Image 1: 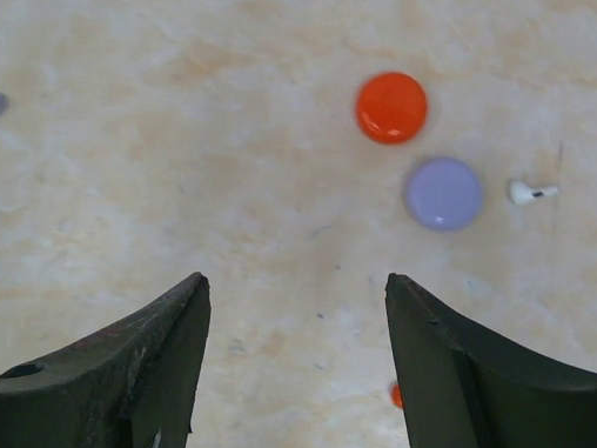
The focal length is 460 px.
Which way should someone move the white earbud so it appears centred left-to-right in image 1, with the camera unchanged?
left
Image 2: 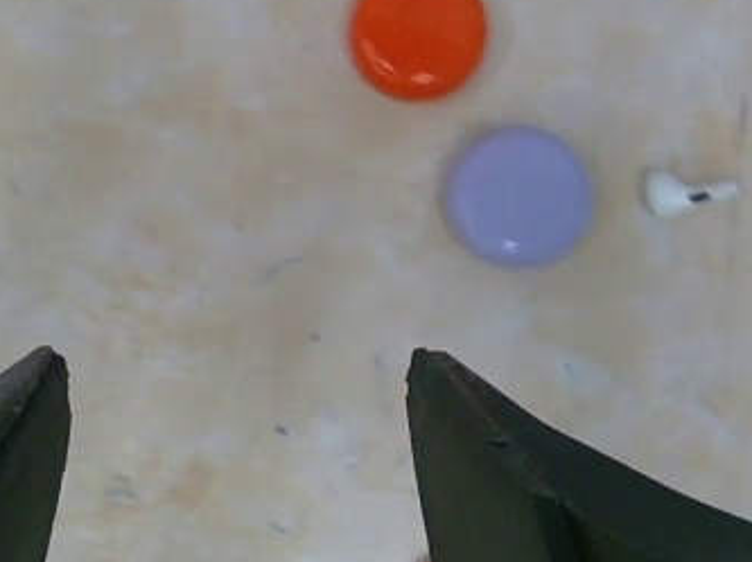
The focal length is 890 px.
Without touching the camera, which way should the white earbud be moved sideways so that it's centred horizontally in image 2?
left
